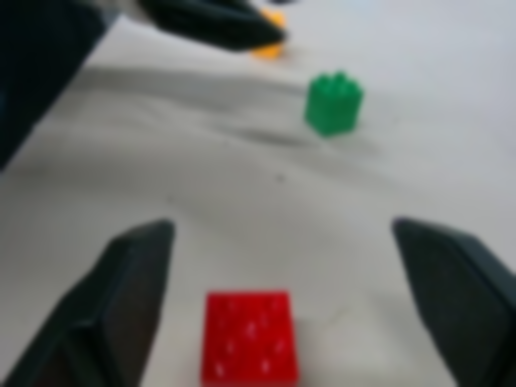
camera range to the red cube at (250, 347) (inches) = 4.2
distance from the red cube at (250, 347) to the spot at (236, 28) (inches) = 6.4
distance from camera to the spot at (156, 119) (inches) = 10.3
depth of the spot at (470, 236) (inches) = 3.0
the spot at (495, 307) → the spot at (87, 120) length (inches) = 11.1
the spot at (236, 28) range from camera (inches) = 7.0
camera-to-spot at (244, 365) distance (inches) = 4.0
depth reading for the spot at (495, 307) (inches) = 2.4
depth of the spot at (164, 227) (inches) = 3.7
